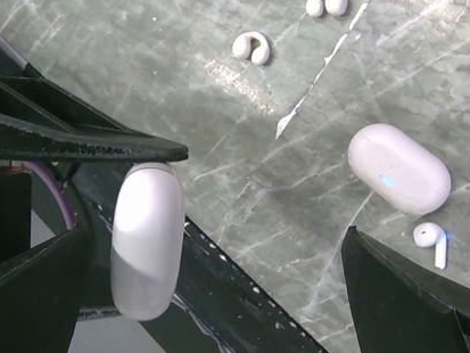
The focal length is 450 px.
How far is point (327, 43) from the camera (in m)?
0.308
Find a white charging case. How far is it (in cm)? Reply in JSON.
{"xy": [395, 165], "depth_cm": 27.3}
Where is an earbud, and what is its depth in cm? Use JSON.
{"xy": [428, 234], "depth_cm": 27.9}
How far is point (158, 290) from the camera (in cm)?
14.6
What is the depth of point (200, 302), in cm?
38.5
